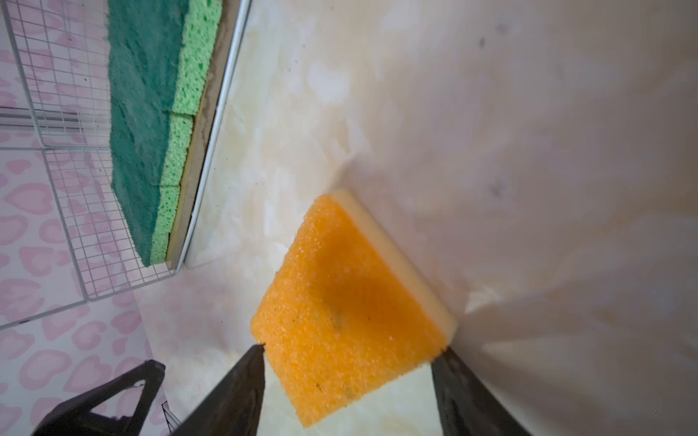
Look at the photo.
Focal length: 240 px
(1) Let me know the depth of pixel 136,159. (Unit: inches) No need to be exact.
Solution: 8
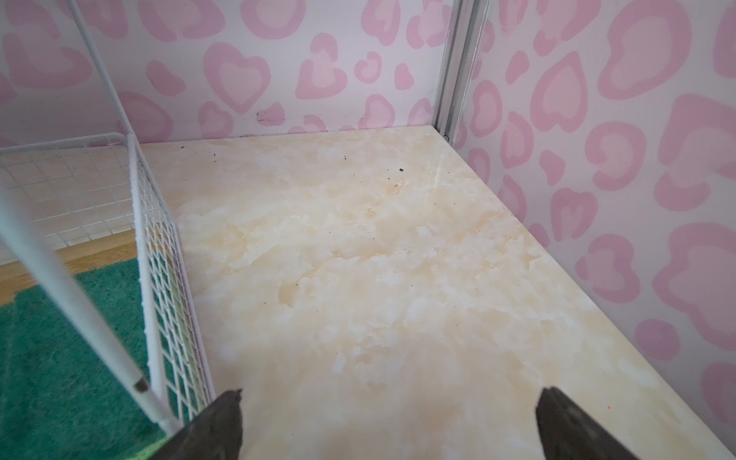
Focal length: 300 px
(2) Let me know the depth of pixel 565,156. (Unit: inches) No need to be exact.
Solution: 12
